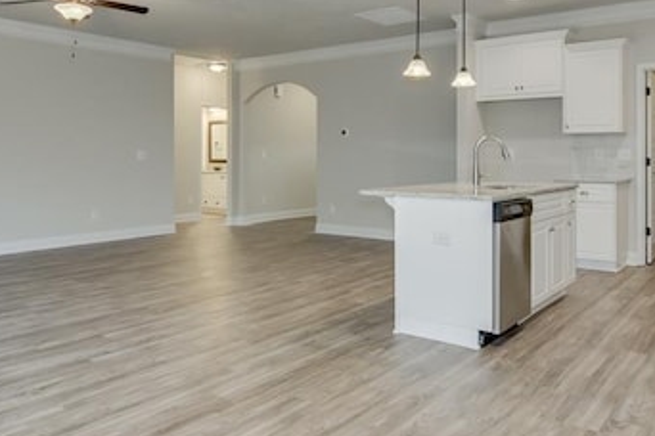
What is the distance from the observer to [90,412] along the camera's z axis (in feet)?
9.43

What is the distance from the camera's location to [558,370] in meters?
3.38

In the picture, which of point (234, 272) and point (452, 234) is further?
point (234, 272)

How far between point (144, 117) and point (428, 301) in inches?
228

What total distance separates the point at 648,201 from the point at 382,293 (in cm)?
320

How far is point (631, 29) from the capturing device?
6.03m

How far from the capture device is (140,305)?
4776 mm

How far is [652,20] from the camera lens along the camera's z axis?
589 cm

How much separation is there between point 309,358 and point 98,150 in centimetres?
546

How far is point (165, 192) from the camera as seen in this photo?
345 inches

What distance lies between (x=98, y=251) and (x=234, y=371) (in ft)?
14.9

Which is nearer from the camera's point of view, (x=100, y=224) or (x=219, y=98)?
(x=100, y=224)

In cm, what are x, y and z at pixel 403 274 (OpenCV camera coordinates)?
(50, 36, 403)

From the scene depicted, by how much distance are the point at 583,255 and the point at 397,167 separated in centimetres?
273

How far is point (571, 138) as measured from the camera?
6495 mm

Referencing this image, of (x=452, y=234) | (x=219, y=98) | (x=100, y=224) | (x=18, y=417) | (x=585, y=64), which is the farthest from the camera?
(x=219, y=98)

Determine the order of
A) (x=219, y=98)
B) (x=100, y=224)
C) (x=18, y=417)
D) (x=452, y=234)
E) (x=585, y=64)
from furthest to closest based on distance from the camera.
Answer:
(x=219, y=98) → (x=100, y=224) → (x=585, y=64) → (x=452, y=234) → (x=18, y=417)

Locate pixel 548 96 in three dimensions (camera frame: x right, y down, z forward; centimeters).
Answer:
(238, -132, 632)

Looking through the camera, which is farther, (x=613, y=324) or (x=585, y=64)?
(x=585, y=64)

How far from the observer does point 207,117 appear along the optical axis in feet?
37.8

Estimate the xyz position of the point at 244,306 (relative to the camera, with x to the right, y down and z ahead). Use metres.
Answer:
(-0.65, 0.67, 4.72)

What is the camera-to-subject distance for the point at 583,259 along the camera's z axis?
613cm

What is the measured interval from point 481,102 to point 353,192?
2439 mm
